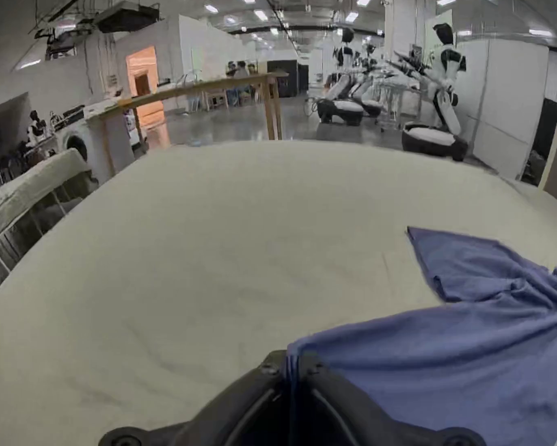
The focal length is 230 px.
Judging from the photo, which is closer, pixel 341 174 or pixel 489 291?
pixel 489 291

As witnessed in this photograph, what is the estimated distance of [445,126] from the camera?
75.22 inches

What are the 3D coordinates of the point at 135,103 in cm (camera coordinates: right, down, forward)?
(-114.4, -98.8, 149.1)

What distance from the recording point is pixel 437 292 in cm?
26.5

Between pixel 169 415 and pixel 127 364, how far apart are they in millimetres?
87

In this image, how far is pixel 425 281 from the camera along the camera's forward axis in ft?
0.931

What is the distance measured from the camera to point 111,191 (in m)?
0.655

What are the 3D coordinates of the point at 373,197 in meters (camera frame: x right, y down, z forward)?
(0.213, -0.062, 0.493)

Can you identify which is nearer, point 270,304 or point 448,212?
point 270,304

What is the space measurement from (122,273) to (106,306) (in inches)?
2.74

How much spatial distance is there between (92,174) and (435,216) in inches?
107.16

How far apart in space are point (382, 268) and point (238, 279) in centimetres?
21.0

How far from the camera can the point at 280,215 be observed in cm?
44.0

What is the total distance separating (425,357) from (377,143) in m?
2.862

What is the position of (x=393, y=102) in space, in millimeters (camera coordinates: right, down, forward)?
(1945, -2163, 3401)

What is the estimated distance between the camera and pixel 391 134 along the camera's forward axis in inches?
118.65

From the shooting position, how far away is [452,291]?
0.254m

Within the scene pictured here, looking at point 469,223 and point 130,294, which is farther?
point 469,223

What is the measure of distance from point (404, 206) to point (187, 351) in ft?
1.600

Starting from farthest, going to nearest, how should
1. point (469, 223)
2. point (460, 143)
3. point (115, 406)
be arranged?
point (460, 143)
point (469, 223)
point (115, 406)

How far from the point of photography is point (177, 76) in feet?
17.307

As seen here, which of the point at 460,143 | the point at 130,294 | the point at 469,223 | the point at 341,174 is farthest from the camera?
the point at 460,143

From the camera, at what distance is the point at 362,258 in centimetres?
33.3
